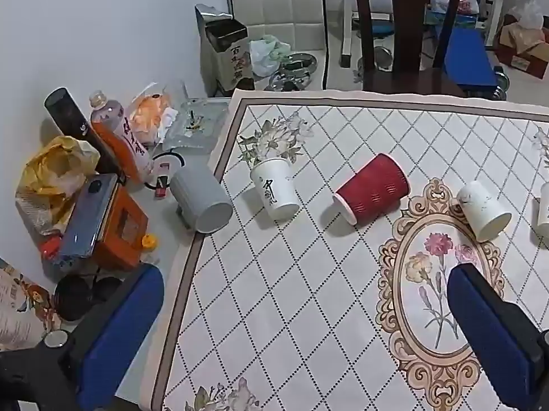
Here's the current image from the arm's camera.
the patterned tablecloth at <301, 317> observed depth ... 472 mm
the red ribbed cup at <371, 189> grasp width ... 116 mm
spatial distance the dark wooden chair at <405, 13> to the grey cup at <201, 198> ... 1035 mm
the grey cup at <201, 198> real-world length ... 128 mm
the white printed cup at <276, 189> maximum length ... 107 mm
the red ribbed cup at <371, 189> ↔ the orange box at <115, 227> distance ... 414 mm
the patterned tablecloth at <301, 317> ↔ the white printed cup at <276, 189> distance ... 206 mm
